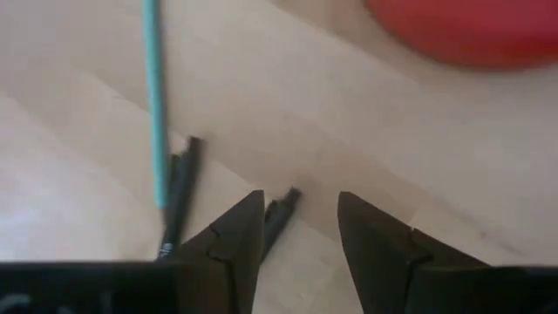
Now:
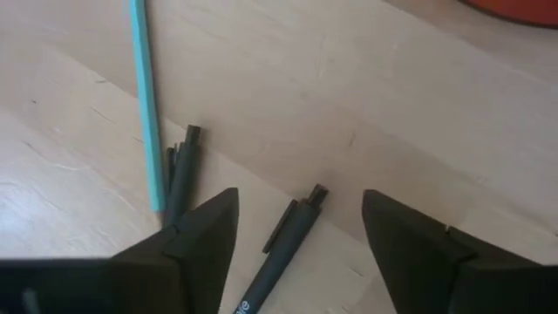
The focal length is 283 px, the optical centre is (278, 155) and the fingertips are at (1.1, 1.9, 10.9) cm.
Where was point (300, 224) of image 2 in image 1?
[277, 220]
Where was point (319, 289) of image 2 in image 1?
[293, 276]
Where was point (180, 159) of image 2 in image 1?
[182, 164]
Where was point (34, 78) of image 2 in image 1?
[62, 94]
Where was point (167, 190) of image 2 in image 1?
[170, 189]
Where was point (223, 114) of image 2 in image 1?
[218, 128]
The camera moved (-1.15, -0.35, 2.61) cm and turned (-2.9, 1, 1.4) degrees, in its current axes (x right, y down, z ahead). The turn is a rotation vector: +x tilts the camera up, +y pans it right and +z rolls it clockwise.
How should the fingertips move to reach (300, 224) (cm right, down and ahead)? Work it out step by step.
In image 1: (277, 220)
Lens distortion: small
Corrected for the turn = (277, 220) rotated by (2.9, -1, -1.4) degrees = (273, 205)
Shift in x = 273 - 300 = -27 px
Pixels from centre = 273 - 278 = -5 px
Depth = (focal length * move right - pixels from centre * move ahead) / shift = (283 * (-1.15) - (-5) * 2.61) / (-27) = (-325.45 - (-13.05)) / (-27) = -312.4 / (-27) = 11.6 cm
Right of the camera = (x - centre x) * depth / focal length = (300 - 278) * 11.6 / 283 = 0.9 cm
Down from the camera = (y - centre y) * depth / focal length = (224 - 155) * 11.6 / 283 = 2.8 cm
From the fingertips = (right, down, depth) - fingertips = (0.9, 2.8, 11.6) - (1.1, 1.9, 10.9) = (-0.2, 0.9, 0.7) cm
Would closing now pinch that exact spot? maybe
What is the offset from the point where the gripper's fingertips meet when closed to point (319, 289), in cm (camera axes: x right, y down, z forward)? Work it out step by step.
In image 1: (293, 276)
Lens distortion: small
Corrected for the turn = (293, 276) rotated by (2.9, -1, -1.4) degrees = (291, 259)
Shift in y = 259 - 289 = -30 px
Pixels from centre = 259 - 155 = 104 px
Depth = (focal length * move down - pixels from centre * move ahead) / shift = (283 * (-0.35) - 104 * 2.61) / (-30) = (-99.05 - 271.44) / (-30) = -370.49 / (-30) = 12.3 cm
Right of the camera = (x - centre x) * depth / focal length = (319 - 278) * 12.3 / 283 = 1.8 cm
Down from the camera = (y - centre y) * depth / focal length = (289 - 155) * 12.3 / 283 = 5.8 cm
From the fingertips = (right, down, depth) - fingertips = (1.8, 5.8, 12.3) - (1.1, 1.9, 10.9) = (0.7, 3.9, 1.4) cm
Would closing now pinch that exact spot? no
